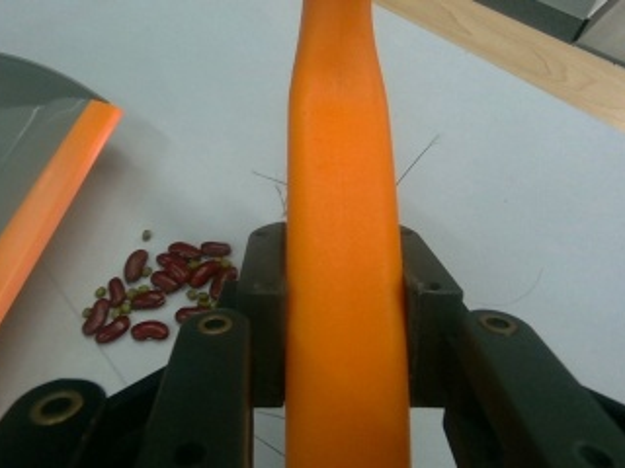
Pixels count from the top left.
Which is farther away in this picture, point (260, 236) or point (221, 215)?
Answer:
Point (221, 215)
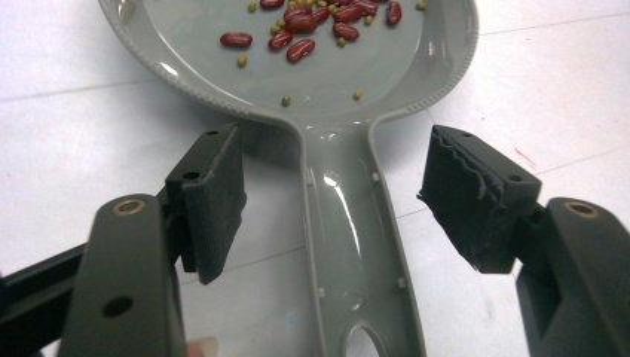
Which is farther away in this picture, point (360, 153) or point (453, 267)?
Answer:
Point (453, 267)
